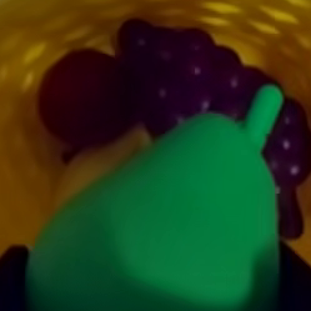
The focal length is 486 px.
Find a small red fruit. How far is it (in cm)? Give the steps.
Location: (76, 96)
Endpoints: (66, 54), (97, 145)
Size in pixels = sqrt((97 - 66)^2 + (145 - 54)^2) = 96 px
Actual size: about 5.0 cm
Depth = focal length * actual size / size in pixels = 486 * 5.0 / 96 = 25.3 cm
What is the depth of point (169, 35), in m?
0.232
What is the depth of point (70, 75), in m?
0.242
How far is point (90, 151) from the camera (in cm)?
25.7
